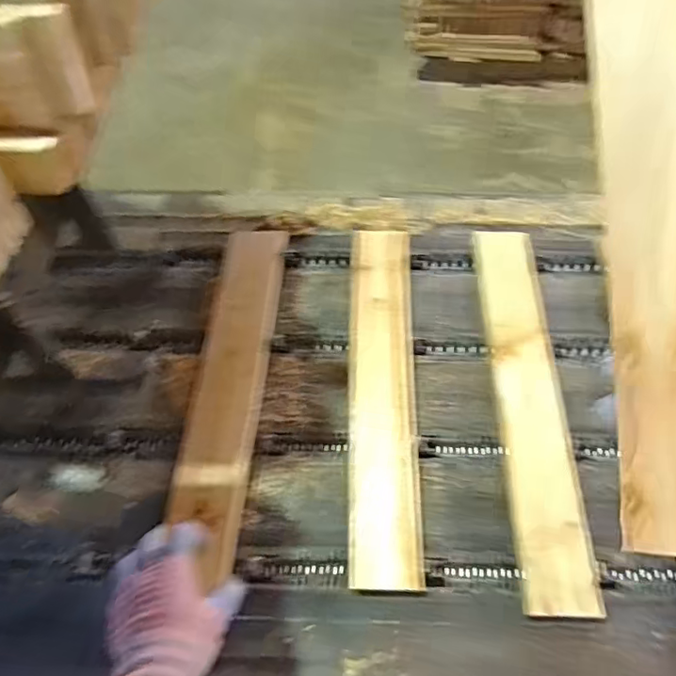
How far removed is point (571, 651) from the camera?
484mm

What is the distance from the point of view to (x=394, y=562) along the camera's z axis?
0.507 meters

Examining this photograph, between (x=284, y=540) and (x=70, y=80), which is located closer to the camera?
(x=70, y=80)

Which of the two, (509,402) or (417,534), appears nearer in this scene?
(417,534)

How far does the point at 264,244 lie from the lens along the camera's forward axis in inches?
28.33

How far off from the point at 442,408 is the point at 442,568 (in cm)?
16.3

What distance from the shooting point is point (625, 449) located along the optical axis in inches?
9.65

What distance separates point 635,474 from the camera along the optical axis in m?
0.243

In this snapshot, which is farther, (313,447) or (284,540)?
(313,447)

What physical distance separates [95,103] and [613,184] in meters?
0.351

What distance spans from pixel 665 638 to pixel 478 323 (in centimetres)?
36.1

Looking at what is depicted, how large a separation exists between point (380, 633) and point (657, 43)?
0.470 m

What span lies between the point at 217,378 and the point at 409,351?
21.5cm

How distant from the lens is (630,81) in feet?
0.742

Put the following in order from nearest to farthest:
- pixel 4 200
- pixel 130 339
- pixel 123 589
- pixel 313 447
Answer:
pixel 4 200, pixel 123 589, pixel 313 447, pixel 130 339

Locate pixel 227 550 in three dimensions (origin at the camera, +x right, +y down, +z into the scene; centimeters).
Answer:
(-10.0, 19.3, 50.9)

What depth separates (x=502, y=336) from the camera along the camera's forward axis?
65.5cm

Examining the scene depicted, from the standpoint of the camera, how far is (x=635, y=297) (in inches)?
9.33

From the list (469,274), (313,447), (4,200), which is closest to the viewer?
(4,200)

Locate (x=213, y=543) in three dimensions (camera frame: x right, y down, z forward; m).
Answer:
(-0.109, 0.180, 0.493)

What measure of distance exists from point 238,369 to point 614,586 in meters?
0.422

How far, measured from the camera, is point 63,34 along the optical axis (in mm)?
352

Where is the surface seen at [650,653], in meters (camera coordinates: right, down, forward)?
(0.270, 0.273, 0.485)
